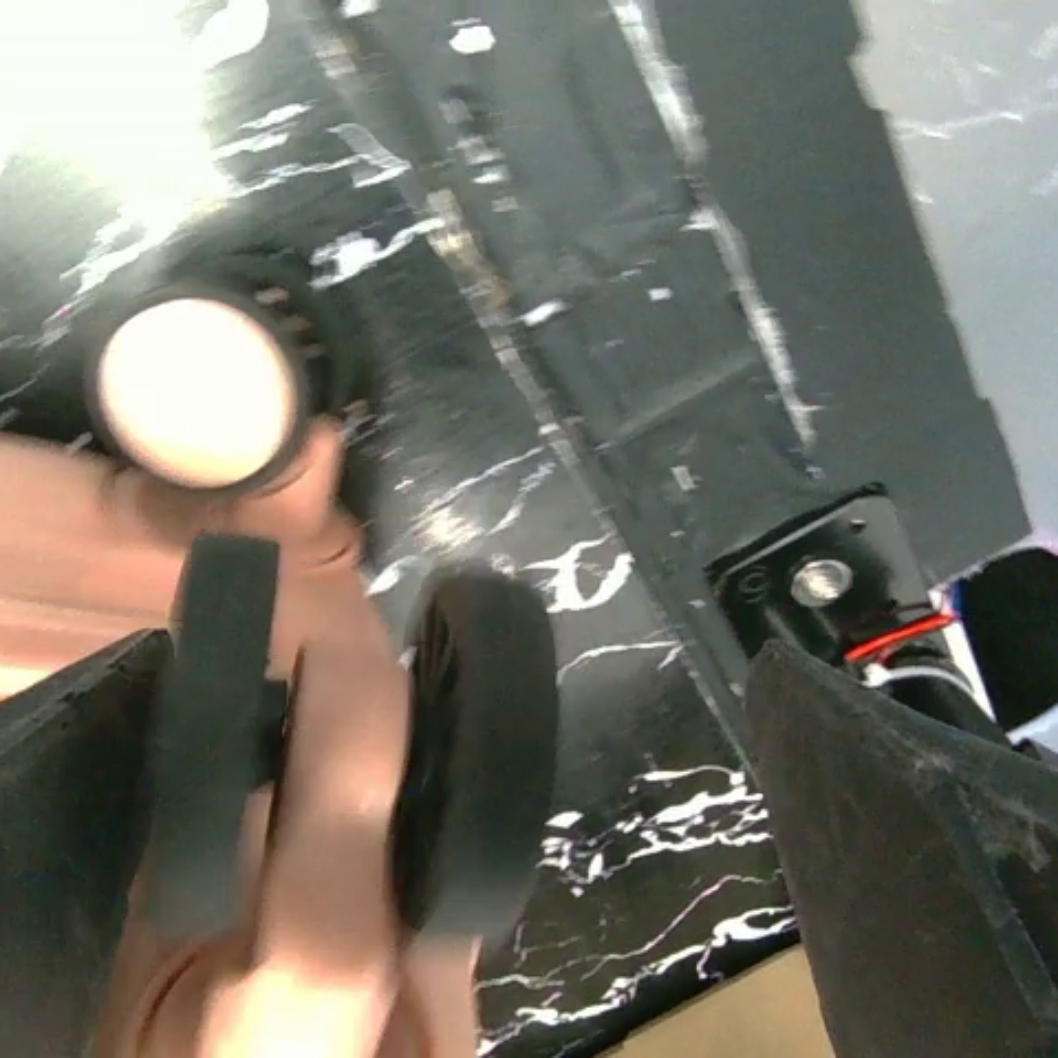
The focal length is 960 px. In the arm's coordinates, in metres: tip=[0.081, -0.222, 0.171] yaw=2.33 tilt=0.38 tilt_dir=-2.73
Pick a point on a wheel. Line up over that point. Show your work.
Wheel: pixel (468, 821)
Where the gripper would land: (459, 651)
Gap right in the image ~ -0.002 m
Gap up in the image ~ -0.005 m
Image right, in the arm's axes = (cos(yaw), sin(yaw)) = (cos(2.33), sin(2.33)) = (-0.688, 0.725)
Image up, in the arm's axes = (-sin(yaw), cos(yaw)) = (-0.725, -0.688)
Move = gap right * image right + gap up * image up = -0.002 * (-0.688, 0.725) + (-0.005) * (-0.725, -0.688) = (0.005, 0.002) m
New position = tip + move = (0.081, -0.222) + (0.005, 0.002) = (0.086, -0.220) m
Distance to move = sqrt(0.005**2 + 0.002**2) = 0.005 m
Lined up before the move (within 0.02 m)? 0.005 < 0.02, so yes
